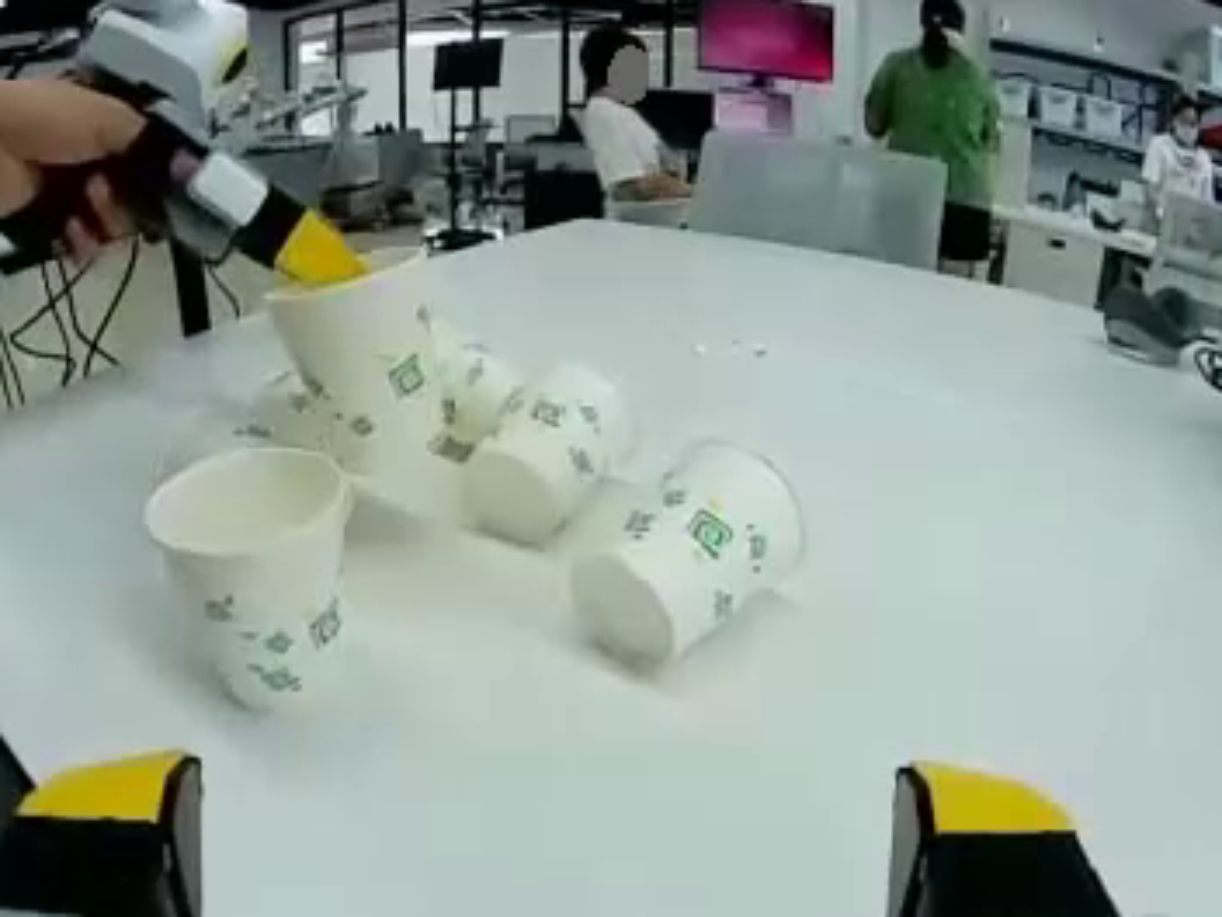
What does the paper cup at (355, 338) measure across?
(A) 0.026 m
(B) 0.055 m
(B)
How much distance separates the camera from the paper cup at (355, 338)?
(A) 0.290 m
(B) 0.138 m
(A)
